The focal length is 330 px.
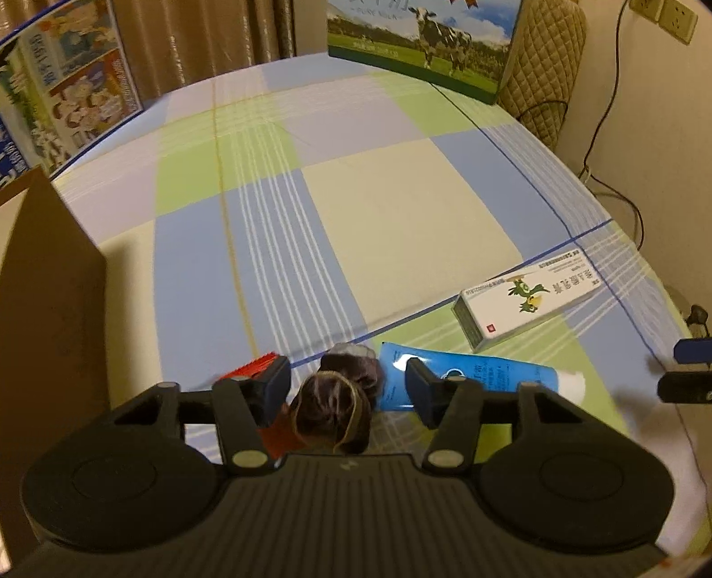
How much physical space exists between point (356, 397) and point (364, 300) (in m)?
0.100

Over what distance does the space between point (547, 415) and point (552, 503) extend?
4.2 cm

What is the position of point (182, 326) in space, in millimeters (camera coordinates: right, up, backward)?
(-123, -27, -215)

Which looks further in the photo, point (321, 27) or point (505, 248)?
point (321, 27)

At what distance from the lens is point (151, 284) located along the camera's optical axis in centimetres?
23.0

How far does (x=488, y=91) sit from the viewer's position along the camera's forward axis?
0.365 m

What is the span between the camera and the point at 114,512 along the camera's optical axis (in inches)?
1.46

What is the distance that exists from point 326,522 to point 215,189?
298 mm

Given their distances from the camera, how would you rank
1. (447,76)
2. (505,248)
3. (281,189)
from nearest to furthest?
(505,248) → (281,189) → (447,76)

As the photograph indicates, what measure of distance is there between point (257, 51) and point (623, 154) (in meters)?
1.273

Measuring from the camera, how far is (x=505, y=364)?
19.6 cm

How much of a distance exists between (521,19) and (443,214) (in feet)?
0.978

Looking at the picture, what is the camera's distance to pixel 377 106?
35.9 centimetres

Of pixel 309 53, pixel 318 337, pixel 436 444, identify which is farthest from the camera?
pixel 309 53

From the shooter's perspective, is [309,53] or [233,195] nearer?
[233,195]

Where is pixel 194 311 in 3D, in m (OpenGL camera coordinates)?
(-0.116, -0.017, -0.221)

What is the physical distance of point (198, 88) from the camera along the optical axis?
1.281ft

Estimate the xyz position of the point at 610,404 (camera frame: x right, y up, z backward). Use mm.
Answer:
(196, -90, -191)

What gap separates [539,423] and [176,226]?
29.0 centimetres

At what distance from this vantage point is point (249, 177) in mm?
289

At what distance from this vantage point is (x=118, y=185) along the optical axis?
28.5cm

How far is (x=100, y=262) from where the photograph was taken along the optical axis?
223mm

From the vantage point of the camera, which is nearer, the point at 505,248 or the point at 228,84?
the point at 505,248
